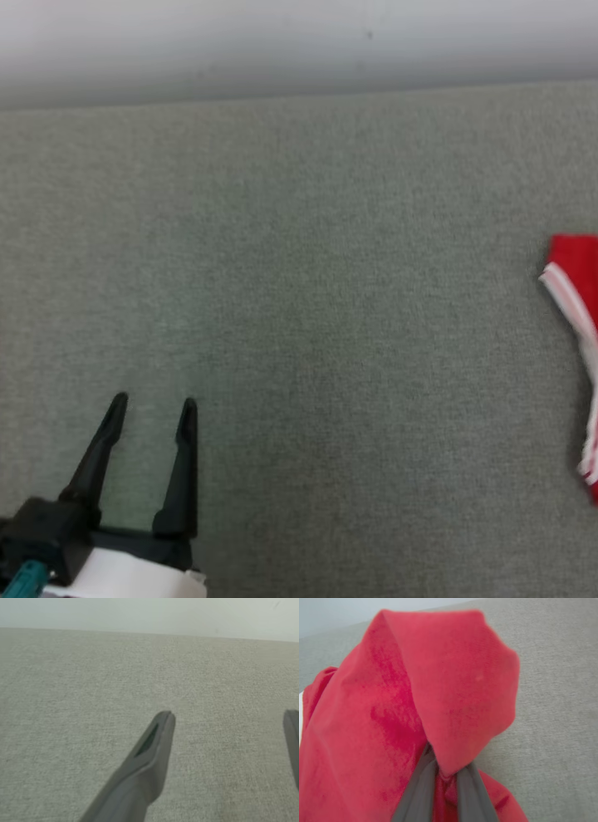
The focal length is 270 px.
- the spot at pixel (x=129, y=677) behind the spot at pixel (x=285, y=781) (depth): 9.7 cm.
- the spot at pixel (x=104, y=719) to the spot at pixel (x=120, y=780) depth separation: 13.3 cm.
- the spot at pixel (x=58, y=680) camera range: 25.4 cm.
